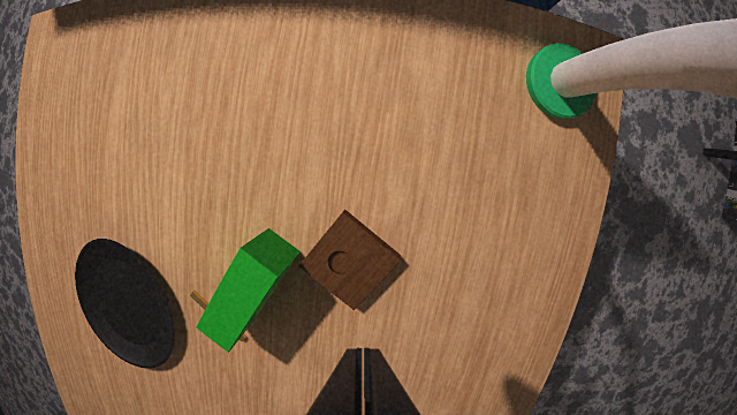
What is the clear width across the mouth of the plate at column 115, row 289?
approximately 23 cm
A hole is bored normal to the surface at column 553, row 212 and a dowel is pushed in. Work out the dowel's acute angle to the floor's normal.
approximately 0°
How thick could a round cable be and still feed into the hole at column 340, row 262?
approximately 3 cm
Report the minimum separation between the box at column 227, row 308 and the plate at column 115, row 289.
approximately 9 cm
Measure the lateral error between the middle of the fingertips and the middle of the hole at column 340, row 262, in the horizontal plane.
approximately 7 cm
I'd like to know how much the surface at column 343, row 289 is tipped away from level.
approximately 0°
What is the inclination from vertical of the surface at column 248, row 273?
approximately 90°
